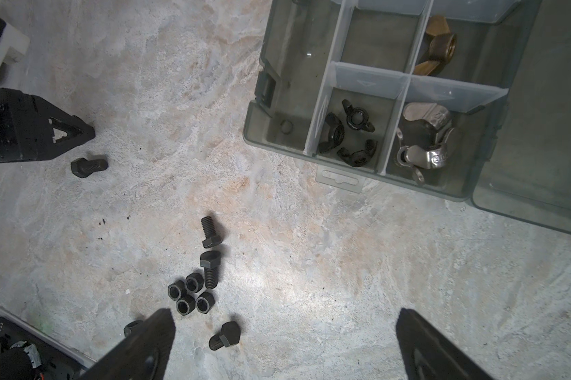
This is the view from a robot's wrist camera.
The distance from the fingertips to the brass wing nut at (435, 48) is 239 mm.
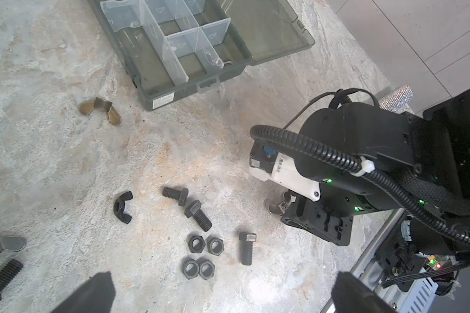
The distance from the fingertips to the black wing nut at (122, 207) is 245 mm.
